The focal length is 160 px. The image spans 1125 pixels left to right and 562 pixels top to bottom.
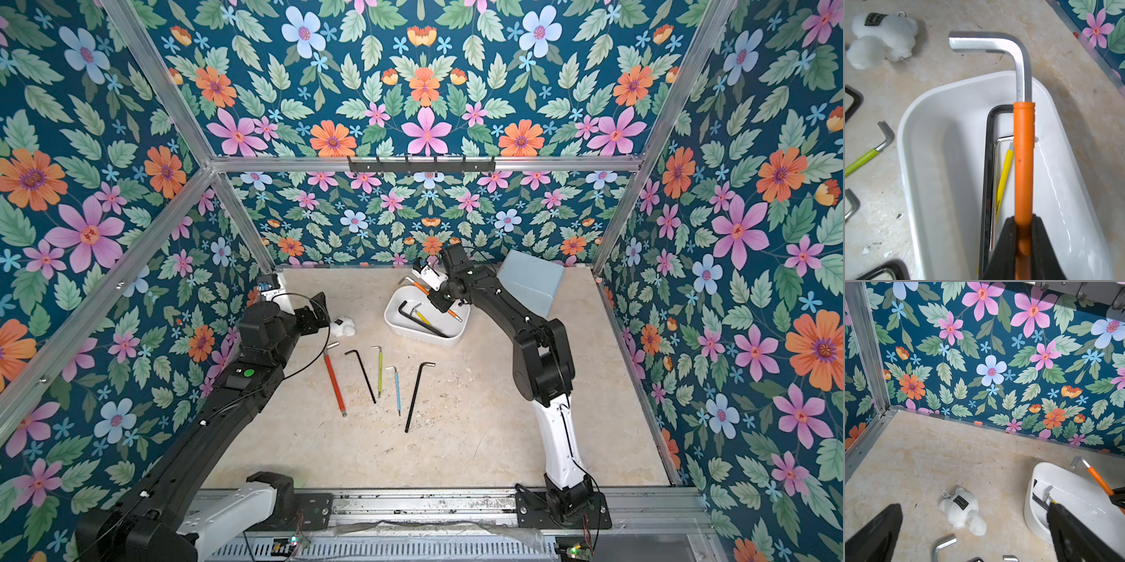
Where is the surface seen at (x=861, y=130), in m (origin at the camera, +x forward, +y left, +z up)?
(0.251, 0.162, 0.013)

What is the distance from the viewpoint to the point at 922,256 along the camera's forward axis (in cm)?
15.1

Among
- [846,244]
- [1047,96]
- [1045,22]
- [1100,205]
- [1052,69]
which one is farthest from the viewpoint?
[1045,22]

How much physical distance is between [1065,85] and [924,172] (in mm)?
237

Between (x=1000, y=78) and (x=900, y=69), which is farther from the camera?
(x=900, y=69)

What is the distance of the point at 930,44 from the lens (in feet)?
0.89

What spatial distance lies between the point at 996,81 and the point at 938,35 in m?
0.16

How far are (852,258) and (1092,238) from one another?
26.8cm

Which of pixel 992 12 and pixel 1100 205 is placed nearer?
pixel 1100 205

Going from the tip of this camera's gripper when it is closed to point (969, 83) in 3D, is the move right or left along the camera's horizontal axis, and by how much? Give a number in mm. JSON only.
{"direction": "left", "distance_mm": 35}

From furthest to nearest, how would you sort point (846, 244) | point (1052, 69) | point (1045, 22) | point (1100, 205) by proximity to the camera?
point (1045, 22)
point (1052, 69)
point (846, 244)
point (1100, 205)

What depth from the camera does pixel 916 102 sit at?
0.18 m

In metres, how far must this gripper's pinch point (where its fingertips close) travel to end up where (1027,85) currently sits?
0.08

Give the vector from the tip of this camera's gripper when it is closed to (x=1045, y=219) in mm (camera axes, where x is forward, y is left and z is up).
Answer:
(102, -59, -49)

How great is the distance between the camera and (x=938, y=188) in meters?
0.21

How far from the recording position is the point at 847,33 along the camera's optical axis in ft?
0.94

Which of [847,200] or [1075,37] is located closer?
[847,200]

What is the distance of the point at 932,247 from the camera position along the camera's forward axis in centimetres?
16.5

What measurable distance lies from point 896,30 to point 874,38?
27mm

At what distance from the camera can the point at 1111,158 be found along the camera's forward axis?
20.7 centimetres

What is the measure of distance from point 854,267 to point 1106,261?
0.27 m

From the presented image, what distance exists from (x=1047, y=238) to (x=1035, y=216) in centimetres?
1.5

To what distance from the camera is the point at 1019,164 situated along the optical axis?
0.249 ft

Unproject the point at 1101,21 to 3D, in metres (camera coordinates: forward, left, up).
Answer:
(0.229, -0.195, 0.187)

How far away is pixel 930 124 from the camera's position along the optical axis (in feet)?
0.68

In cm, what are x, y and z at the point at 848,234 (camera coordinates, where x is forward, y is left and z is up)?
(22.4, 15.6, -10.3)

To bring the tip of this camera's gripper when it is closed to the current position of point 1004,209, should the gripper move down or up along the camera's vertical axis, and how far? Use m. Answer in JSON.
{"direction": "down", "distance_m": 0.034}
